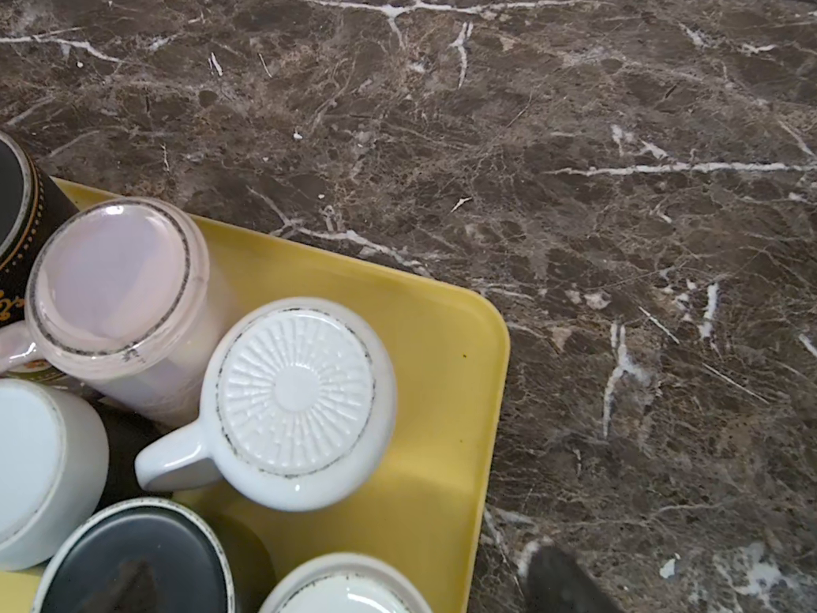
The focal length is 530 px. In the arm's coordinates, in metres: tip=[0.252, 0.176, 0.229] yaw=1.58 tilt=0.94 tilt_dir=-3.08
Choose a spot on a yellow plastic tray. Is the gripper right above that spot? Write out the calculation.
Yellow plastic tray: at (411, 520)
Spot straight below the gripper: (360, 573)
Error right in the image ≈ 0.027 m
Error up in the image ≈ 0.025 m
Image right, in the arm's axes = (cos(yaw), sin(yaw)) = (cos(1.58), sin(1.58)) = (-0.009, 1.000)
Image up, in the arm's axes = (-sin(yaw), cos(yaw)) = (-1.000, -0.009)
Move = error right × image right + error up × image up = 0.027 × (-0.009, 1.000) + 0.025 × (-1.000, -0.009) = (-0.025, 0.027) m
Goal = tip + move = (0.252, 0.176) + (-0.025, 0.027) = (0.227, 0.203) m
Distance to move = √((-0.025)² + 0.027²) = 0.037 m
Lined up (within 0.02 m)? 0.037 ≥ 0.02, so no
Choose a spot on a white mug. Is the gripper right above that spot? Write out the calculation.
White mug: at (290, 430)
Spot straight below the gripper: (360, 573)
Error right in the image ≈ -0.030 m
Error up in the image ≈ 0.052 m
Image right, in the arm's axes = (cos(yaw), sin(yaw)) = (cos(1.58), sin(1.58)) = (-0.009, 1.000)
Image up, in the arm's axes = (-sin(yaw), cos(yaw)) = (-1.000, -0.009)
Move = error right × image right + error up × image up = -0.030 × (-0.009, 1.000) + 0.052 × (-1.000, -0.009) = (-0.052, -0.030) m
Goal = tip + move = (0.252, 0.176) + (-0.052, -0.030) = (0.200, 0.146) m
Distance to move = √((-0.052)² + (-0.030)²) = 0.060 m
Lined up (within 0.02 m)? 0.060 ≥ 0.02, so no
